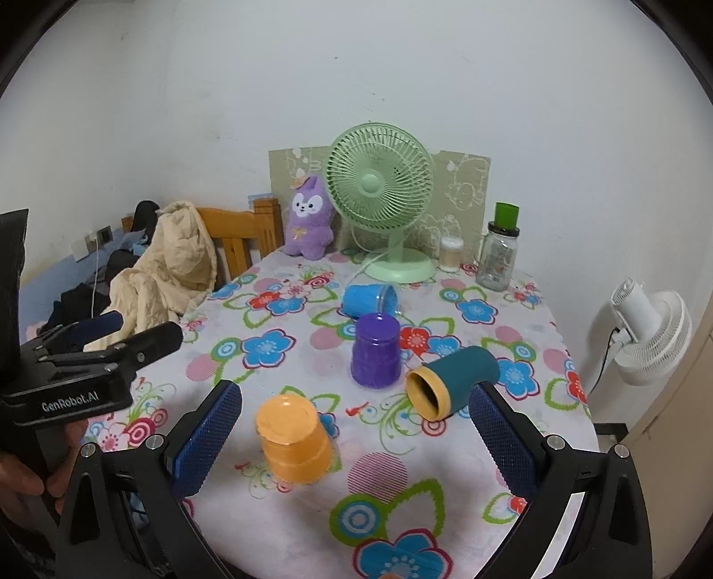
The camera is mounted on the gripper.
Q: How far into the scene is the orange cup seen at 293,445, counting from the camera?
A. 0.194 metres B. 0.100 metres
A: A.
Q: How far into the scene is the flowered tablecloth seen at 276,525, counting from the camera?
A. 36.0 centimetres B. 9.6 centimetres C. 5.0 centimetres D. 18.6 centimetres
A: D.
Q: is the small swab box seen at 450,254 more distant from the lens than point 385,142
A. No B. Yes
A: B.
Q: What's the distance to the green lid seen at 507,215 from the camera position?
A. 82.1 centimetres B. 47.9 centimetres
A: B.
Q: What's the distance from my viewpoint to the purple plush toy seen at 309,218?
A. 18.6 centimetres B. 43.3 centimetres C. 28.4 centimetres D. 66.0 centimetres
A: D.
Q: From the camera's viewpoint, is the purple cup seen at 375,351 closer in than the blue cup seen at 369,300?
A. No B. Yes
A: B.
